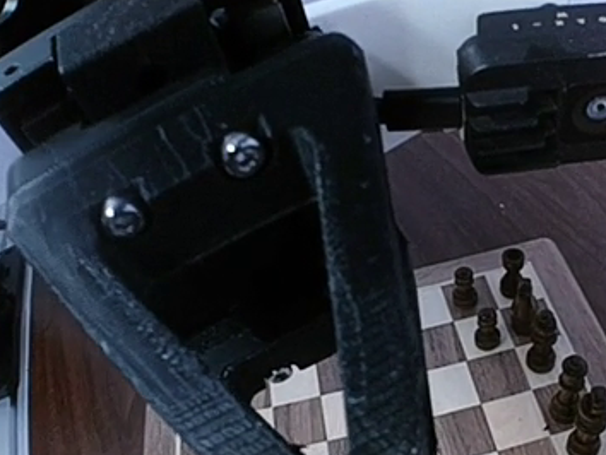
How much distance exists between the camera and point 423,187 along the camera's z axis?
0.484 meters

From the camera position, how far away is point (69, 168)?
90mm

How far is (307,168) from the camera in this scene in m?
0.092

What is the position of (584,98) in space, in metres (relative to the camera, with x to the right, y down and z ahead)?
(0.062, -0.030, 0.116)

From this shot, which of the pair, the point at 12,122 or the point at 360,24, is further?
the point at 360,24

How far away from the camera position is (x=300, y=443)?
308 millimetres

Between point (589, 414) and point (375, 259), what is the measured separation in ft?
0.677

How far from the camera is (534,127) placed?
12.2cm

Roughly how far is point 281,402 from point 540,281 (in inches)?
7.07

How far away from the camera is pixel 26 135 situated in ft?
0.327

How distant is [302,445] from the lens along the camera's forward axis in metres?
0.306

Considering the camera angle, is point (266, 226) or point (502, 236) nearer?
point (266, 226)

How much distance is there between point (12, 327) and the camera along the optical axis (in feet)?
1.556

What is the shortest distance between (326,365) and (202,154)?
0.893 feet

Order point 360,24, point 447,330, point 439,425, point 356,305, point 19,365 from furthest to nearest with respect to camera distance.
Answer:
point 19,365, point 447,330, point 439,425, point 360,24, point 356,305

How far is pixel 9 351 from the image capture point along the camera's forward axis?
0.450 meters

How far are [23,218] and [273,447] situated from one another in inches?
2.14

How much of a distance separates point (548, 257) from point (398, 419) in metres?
0.328

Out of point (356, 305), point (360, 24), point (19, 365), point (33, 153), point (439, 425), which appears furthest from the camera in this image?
point (19, 365)

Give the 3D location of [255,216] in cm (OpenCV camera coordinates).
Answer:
(-0.8, -0.2, 9.6)

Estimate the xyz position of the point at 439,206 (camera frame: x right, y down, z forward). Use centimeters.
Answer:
(11.0, -1.8, 46.3)

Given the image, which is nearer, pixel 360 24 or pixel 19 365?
pixel 360 24

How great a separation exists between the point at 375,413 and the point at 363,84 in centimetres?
5.0
